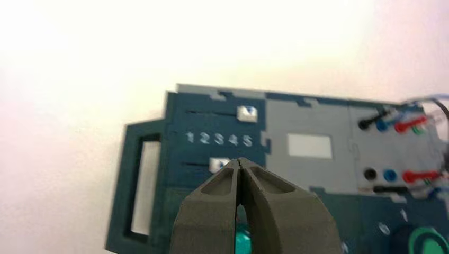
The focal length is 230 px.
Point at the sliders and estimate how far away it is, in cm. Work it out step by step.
Position in the image: (247, 112)
Edge pixels: (236, 114), (257, 114)
Apparent span = 257 - 236 = 21 px
Actual span ≈ 2.1 cm
Distance = focal length * actual span / apparent span = 230 * 2.1 / 21 = 23.0 cm
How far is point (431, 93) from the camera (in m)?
0.39
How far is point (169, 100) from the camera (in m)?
0.25
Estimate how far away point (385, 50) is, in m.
0.40
